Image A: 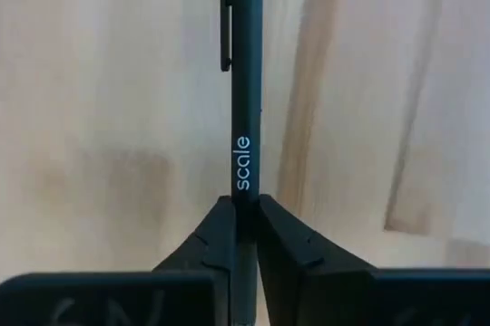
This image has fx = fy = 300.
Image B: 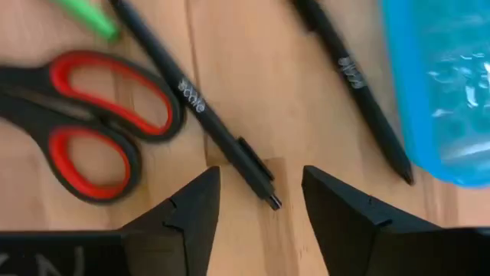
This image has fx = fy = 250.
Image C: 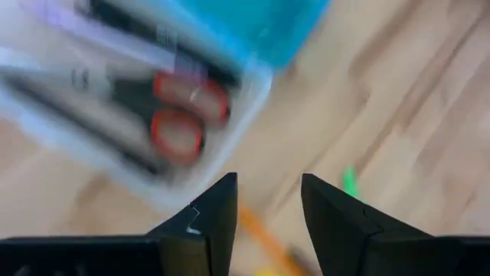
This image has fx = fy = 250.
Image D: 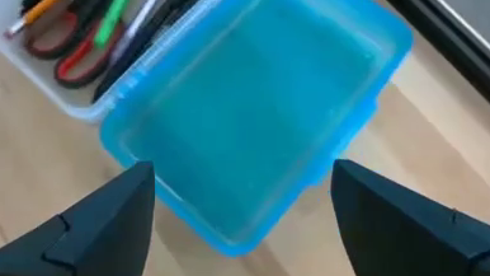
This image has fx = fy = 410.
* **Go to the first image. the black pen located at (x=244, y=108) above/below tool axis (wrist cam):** up 40 mm
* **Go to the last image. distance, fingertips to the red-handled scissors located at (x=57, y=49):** 261 mm
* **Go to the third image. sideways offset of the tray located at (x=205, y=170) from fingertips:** left 47 mm
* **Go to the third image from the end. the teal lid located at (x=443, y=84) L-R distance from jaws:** right 100 mm
